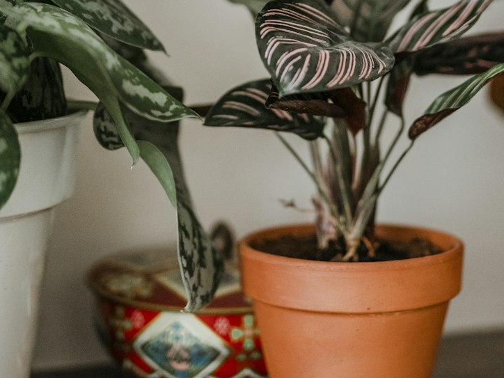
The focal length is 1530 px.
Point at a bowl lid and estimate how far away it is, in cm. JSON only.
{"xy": [161, 282], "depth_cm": 93.4}
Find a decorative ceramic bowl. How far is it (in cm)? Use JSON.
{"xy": [178, 338], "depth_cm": 89.9}
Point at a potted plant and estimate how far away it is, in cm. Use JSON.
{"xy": [343, 122], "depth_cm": 84.8}
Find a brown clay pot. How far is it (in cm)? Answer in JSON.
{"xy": [350, 334], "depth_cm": 81.7}
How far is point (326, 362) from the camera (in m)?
0.82
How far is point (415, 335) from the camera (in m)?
0.83
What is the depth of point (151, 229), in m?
1.02
